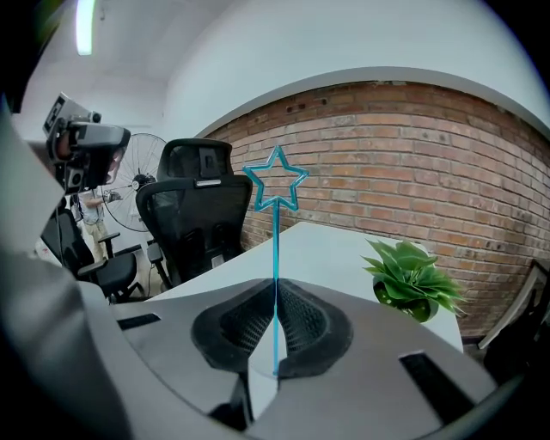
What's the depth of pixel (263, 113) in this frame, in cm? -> It's about 68.9 centimeters away.
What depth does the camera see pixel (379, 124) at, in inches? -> It's roughly 15.4 inches from the lens.
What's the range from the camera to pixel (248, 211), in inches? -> Maybe 38.4 inches.
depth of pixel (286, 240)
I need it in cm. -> It's 52.4 centimeters away.
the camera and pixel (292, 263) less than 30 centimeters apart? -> No
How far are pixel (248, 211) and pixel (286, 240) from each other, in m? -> Approximately 0.533 meters.
